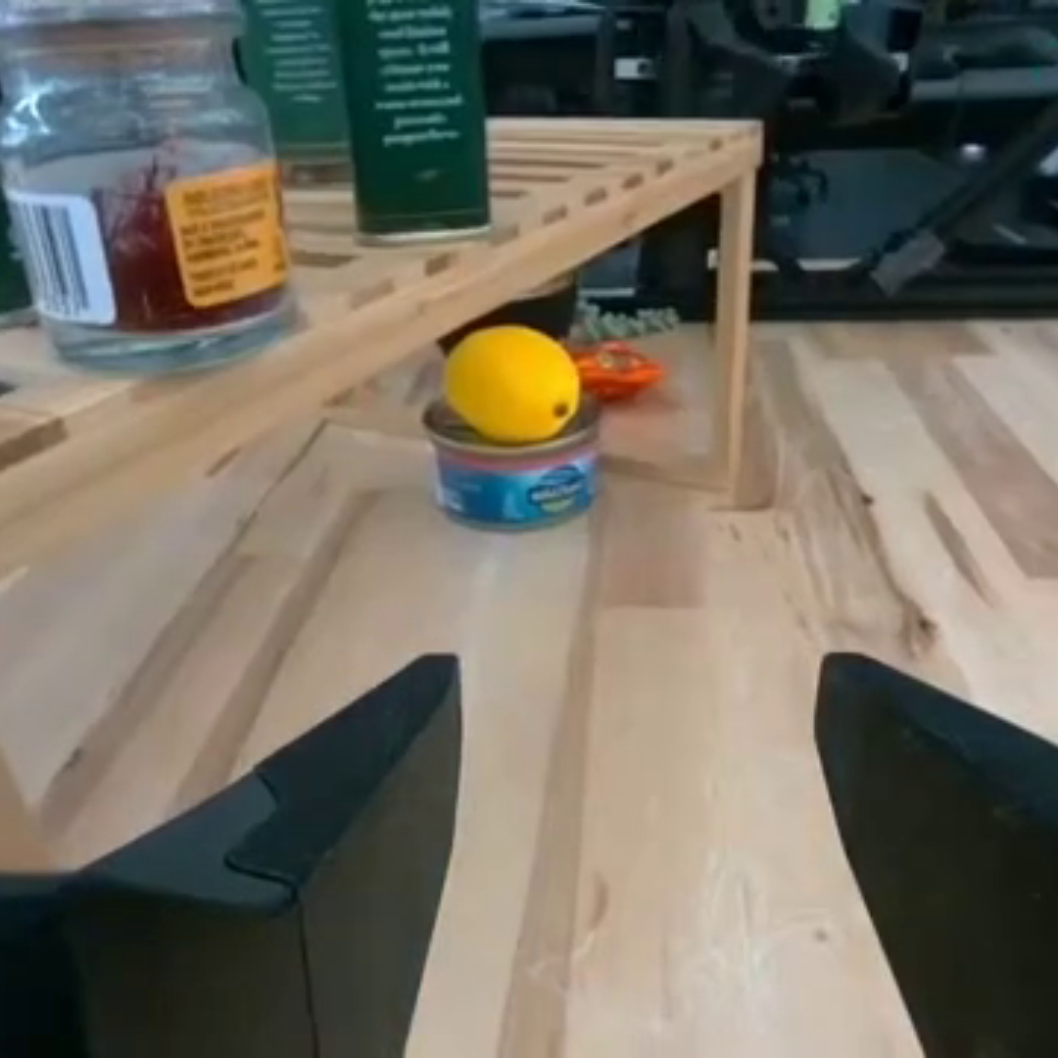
Hit the jar sideways toward the farthest side edge of the frame. Which way is that, left or right? Right.
After turning this image a quarter turn counterclockwise, is the jar below or above the lemon? Below.
At a constant speed, which of the jar or the lemon would the camera reach sooner if heading straight for it? The jar.
